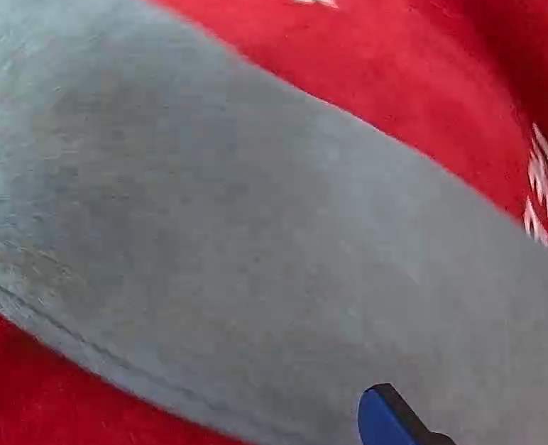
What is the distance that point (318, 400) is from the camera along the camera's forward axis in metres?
0.15

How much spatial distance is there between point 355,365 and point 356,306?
0.075 feet

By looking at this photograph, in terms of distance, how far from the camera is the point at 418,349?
0.589ft

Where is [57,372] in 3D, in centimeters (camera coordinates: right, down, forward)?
(-6.3, 4.5, 11.4)

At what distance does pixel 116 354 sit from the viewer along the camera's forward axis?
0.397ft

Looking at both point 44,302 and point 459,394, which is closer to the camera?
point 44,302

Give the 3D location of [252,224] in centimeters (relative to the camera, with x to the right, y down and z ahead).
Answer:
(-0.8, 0.1, 15.5)

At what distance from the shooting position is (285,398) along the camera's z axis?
14.3 centimetres

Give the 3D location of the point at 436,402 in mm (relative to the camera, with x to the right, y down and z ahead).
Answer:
(77, 77, 177)

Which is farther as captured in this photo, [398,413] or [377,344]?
[377,344]

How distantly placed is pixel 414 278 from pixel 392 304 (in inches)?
0.76

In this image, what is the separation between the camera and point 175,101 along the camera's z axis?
154 millimetres

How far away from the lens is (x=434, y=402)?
0.580 ft

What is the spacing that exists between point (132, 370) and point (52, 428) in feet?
0.10

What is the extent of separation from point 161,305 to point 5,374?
0.176 feet

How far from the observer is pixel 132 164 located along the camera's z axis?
0.454 ft

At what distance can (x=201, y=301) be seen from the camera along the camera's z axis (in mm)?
137

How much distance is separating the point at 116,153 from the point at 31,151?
2.8 centimetres

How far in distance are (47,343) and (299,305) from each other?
0.285ft

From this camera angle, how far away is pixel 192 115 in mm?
155

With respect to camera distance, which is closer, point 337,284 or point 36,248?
point 36,248
